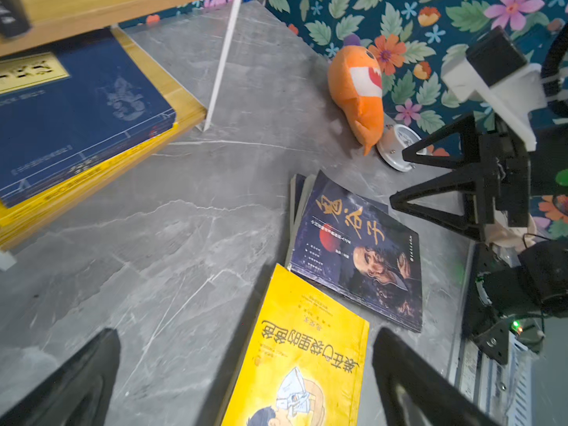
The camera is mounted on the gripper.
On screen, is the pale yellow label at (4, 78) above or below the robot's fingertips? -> Above.
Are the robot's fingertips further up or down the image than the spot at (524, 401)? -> Up.
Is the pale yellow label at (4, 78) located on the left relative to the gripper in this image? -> Yes.
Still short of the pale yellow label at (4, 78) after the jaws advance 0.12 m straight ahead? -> Yes.
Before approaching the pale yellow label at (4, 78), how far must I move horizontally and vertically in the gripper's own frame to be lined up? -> Left 0.225 m, up 0.067 m.
